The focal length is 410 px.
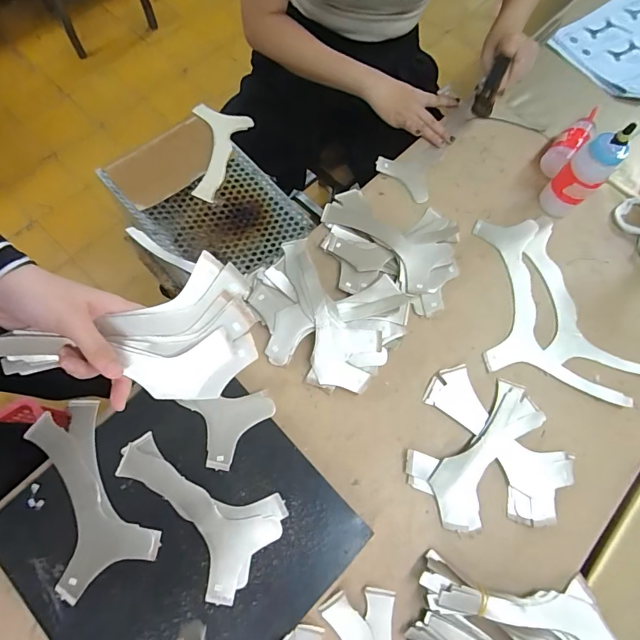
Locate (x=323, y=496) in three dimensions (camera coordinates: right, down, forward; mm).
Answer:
(4, 197, 462)

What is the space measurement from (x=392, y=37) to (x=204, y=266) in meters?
0.611

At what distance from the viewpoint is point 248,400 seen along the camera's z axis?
49.0 cm

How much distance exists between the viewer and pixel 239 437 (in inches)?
18.75

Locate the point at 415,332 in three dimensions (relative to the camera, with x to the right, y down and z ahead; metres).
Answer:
(0.127, 0.016, 0.551)

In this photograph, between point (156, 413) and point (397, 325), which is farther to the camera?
point (397, 325)

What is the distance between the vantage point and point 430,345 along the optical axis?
549mm

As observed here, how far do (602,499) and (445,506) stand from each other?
190 mm

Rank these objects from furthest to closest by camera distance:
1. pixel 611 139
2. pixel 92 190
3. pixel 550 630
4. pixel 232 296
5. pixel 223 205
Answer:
pixel 92 190 > pixel 223 205 > pixel 611 139 > pixel 550 630 > pixel 232 296

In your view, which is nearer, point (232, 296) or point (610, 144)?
point (232, 296)

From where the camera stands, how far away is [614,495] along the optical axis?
49.6 cm

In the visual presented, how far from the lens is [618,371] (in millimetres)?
542

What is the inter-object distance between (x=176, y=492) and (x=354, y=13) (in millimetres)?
749

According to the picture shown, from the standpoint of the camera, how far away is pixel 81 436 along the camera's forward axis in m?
0.468

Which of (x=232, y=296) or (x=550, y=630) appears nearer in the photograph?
(x=232, y=296)

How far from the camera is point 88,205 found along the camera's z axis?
1.460m

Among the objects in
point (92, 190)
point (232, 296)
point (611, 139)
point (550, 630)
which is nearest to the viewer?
point (232, 296)

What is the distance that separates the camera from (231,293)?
0.381 meters

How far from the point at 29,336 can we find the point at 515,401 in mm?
524

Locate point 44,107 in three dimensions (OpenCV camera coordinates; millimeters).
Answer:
(-967, -747, 1456)

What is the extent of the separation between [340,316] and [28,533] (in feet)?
1.361

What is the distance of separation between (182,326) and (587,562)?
52.3cm

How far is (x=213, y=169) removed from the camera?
0.649m
